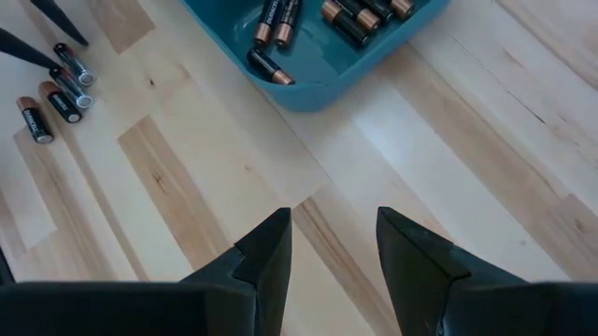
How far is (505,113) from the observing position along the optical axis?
0.759 feet

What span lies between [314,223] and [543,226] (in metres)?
0.16

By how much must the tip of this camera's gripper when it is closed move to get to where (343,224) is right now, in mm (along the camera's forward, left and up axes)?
(125, -21, -22)

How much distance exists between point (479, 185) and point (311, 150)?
13.0 centimetres

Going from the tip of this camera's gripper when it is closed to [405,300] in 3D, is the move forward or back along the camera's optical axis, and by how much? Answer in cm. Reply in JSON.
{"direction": "back", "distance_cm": 2.9}

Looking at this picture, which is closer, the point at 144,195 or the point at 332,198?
the point at 332,198

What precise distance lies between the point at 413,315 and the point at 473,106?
211mm

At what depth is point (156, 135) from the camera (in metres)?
0.27

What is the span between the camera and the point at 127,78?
0.29 m

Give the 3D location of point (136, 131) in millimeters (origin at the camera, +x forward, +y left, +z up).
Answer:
(277, 153, 37)

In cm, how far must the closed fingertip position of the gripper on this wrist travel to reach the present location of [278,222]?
2.5

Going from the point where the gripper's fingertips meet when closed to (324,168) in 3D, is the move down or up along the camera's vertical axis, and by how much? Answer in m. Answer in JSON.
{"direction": "up", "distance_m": 0.021}

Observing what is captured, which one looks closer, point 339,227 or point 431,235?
point 431,235

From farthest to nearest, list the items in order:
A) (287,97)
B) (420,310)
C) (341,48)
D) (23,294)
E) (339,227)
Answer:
1. (341,48)
2. (339,227)
3. (287,97)
4. (420,310)
5. (23,294)

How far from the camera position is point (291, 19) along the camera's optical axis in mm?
259

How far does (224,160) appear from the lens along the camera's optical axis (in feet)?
0.85

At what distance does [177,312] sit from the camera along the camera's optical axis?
0.04m

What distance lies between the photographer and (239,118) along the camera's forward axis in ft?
0.87

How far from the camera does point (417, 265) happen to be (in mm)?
73

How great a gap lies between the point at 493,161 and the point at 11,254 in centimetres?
41.6

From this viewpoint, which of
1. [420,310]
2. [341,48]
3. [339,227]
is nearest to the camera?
[420,310]

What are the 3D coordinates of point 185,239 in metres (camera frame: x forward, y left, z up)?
(0.251, 0.098, -0.056)

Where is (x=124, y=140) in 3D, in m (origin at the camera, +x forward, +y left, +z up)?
(0.277, 0.164, 0.029)

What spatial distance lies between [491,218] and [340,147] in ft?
0.40

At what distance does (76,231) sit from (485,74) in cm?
37.1

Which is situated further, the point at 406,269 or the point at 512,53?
the point at 512,53

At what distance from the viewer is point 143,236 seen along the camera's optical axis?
0.26 meters
